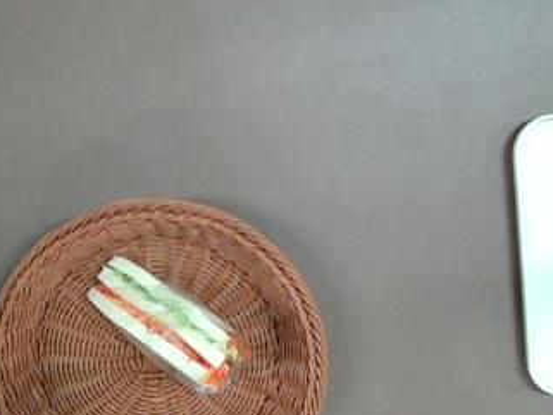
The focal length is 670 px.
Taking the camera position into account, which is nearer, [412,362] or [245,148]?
[245,148]

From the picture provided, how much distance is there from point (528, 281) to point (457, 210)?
0.096 meters

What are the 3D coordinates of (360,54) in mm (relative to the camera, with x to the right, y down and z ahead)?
(74, -137, 614)

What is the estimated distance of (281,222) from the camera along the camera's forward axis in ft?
2.028

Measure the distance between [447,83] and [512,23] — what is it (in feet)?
0.258

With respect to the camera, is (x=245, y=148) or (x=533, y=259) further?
(x=533, y=259)

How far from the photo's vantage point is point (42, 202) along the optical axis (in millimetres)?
587

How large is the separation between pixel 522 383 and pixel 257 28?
419mm

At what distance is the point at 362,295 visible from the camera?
63.5 cm

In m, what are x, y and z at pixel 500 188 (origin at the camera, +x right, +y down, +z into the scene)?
(0.205, -0.017, 0.643)

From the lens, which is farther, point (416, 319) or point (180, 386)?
point (416, 319)

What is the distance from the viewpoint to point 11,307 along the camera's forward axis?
538mm

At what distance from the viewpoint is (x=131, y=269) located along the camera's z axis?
1.823 feet

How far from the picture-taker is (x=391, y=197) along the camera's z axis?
0.630 m

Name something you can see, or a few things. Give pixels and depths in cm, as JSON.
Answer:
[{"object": "sandwich", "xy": [162, 321], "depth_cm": 51.6}, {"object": "basket", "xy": [59, 391], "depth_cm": 59.3}]

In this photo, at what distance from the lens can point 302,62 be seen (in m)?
0.608

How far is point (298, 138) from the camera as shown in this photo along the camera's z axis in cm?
61.3

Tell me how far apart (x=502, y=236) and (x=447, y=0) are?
0.221m
